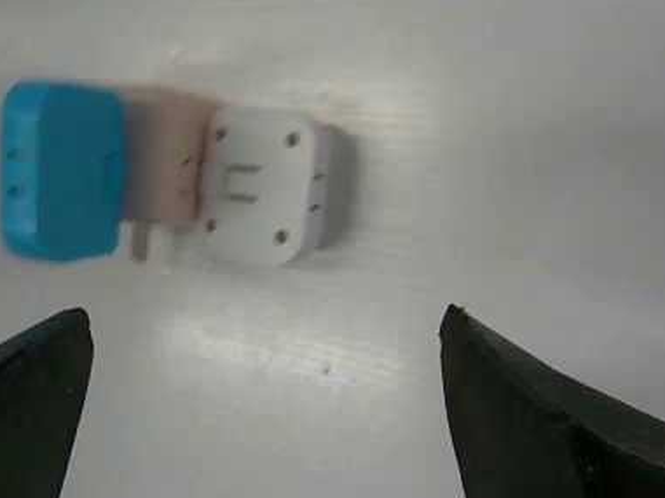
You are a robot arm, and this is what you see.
- Verify: width of the plug at [266, 166] > 0.08m? (Y/N)
- N
- What's the range from the camera to the plug at [266, 166]?
- approx. 0.286m
